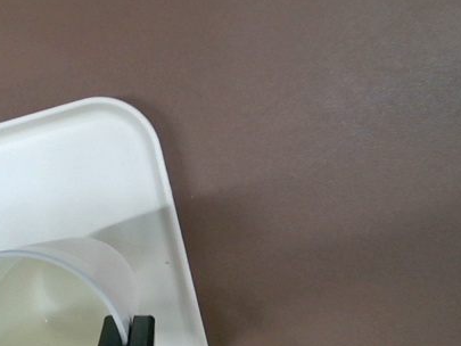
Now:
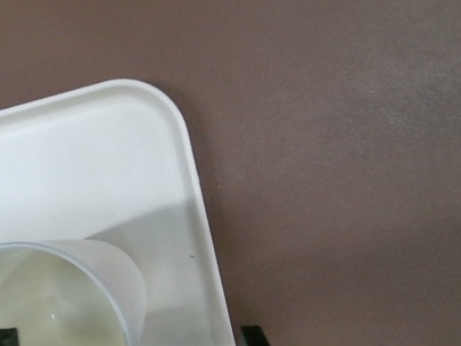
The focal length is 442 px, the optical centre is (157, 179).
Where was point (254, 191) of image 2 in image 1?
[225, 201]
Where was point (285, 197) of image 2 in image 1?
[253, 206]
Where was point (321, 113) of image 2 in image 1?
[286, 126]
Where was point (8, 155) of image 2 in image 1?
out of view
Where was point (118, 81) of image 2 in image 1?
[95, 99]
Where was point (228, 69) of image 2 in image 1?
[199, 86]
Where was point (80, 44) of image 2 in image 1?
[59, 63]
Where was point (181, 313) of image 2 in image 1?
[158, 316]
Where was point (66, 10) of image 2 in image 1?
[46, 30]
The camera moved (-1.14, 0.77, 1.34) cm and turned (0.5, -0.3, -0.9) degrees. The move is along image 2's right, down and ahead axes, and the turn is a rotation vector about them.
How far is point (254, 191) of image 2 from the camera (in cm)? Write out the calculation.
Match in image 1: (225, 201)
Lens distortion: small
Without the rotation = (225, 201) rotated by (-0.5, 0.3, 0.9) degrees = (227, 206)
Disparity in x = 227 - 254 = -27 px
Pixels from centre = 227 - 157 = 70 px
Depth = (focal length * move right - pixels from centre * move ahead) / disparity = (442 * (-1.14) - 70 * 1.34) / (-27) = (-503.88 - 93.8) / (-27) = -597.68 / (-27) = 22.1 cm
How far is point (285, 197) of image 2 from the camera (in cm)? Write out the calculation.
Match in image 1: (253, 206)
Lens distortion: small
Without the rotation = (253, 206) rotated by (-0.5, 0.3, 0.9) degrees = (255, 211)
Disparity in x = 255 - 285 = -30 px
Pixels from centre = 255 - 157 = 98 px
Depth = (focal length * move right - pixels from centre * move ahead) / disparity = (442 * (-1.14) - 98 * 1.34) / (-30) = (-503.88 - 131.32) / (-30) = -635.2 / (-30) = 21.2 cm
